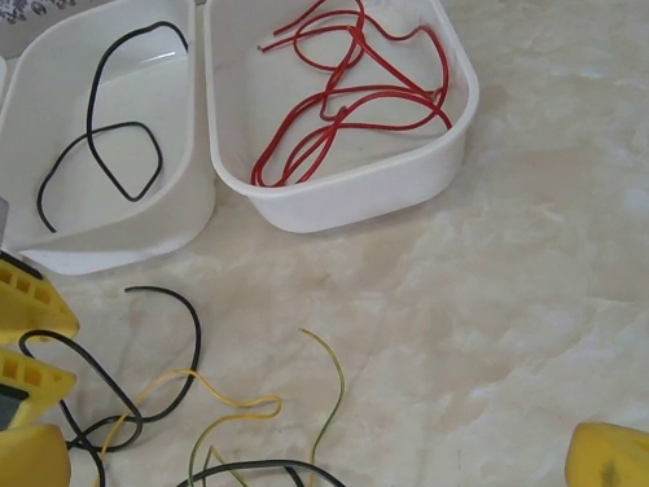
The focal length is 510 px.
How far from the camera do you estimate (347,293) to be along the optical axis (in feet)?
1.037

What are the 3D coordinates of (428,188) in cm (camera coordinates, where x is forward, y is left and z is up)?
(31.4, -6.3, 3.4)

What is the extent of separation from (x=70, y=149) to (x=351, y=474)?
362mm

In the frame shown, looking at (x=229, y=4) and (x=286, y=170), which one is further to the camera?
(x=229, y=4)

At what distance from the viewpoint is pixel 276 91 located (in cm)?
42.1

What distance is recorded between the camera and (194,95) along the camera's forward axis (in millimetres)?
346

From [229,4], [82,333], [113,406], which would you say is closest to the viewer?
[113,406]

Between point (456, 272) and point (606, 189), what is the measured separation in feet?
0.345

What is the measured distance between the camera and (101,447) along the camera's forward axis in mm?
299

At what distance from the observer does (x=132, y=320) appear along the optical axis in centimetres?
34.4

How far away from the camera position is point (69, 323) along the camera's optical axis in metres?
0.287

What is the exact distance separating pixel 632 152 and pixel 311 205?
0.669ft

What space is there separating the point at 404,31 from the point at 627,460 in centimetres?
39.3

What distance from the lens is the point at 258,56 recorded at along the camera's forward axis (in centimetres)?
45.0

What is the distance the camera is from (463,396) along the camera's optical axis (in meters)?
0.268

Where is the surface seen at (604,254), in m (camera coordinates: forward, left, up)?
(0.291, -0.159, -0.006)

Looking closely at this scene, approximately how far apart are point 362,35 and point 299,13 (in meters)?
0.066

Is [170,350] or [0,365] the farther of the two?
[170,350]

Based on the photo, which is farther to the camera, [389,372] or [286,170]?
[286,170]

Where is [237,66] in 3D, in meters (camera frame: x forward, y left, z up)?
(0.431, 0.073, 0.149)

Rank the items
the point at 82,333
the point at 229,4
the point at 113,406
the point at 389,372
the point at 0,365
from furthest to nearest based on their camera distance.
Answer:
1. the point at 229,4
2. the point at 82,333
3. the point at 113,406
4. the point at 389,372
5. the point at 0,365

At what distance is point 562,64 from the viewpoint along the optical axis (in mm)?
370

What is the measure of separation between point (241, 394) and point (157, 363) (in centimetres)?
6.4
